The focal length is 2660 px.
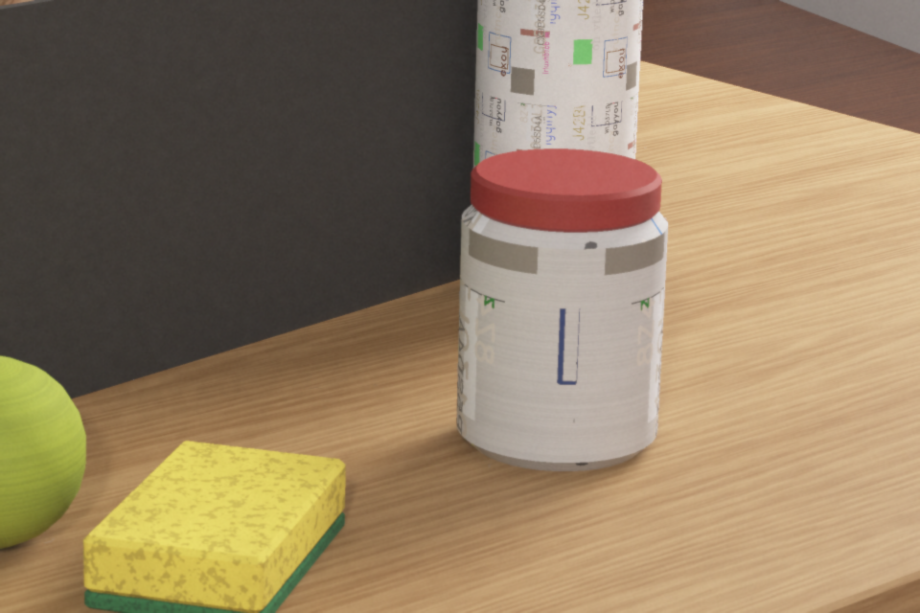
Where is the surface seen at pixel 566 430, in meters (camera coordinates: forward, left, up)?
(1.040, -0.042, -0.048)

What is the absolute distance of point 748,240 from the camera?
4.487ft

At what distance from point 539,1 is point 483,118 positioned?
0.219 ft

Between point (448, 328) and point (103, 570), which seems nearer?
point (103, 570)

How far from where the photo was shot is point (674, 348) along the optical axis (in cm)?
120.0

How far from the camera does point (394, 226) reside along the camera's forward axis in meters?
1.246

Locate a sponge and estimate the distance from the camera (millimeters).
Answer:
(216,533), 914 millimeters

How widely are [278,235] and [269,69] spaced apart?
7.7 cm

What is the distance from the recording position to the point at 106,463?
104.7 centimetres

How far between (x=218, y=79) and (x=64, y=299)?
118 mm

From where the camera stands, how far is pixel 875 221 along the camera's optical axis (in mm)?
1408

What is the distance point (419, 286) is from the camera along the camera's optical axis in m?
1.269

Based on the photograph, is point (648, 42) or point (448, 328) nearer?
point (448, 328)

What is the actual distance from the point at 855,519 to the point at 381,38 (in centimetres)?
33.9

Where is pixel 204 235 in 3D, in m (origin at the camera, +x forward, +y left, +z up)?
(1.154, 0.111, 0.031)

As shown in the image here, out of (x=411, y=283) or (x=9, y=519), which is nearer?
(x=9, y=519)

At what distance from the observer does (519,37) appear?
1.204 meters

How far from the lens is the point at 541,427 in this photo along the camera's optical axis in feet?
3.412
